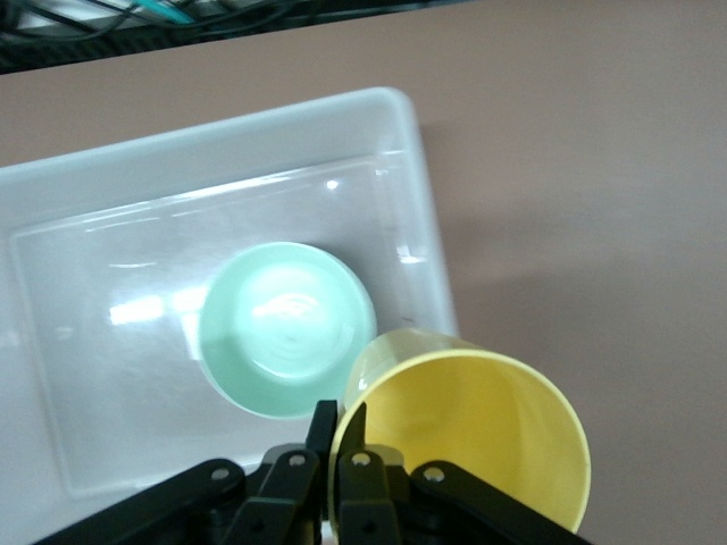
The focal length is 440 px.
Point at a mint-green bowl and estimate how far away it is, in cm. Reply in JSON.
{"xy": [289, 318], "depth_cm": 34.1}
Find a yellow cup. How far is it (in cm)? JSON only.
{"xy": [456, 402], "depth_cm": 19.6}
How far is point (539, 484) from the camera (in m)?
0.150
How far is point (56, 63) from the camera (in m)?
0.353
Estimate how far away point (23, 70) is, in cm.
35.3
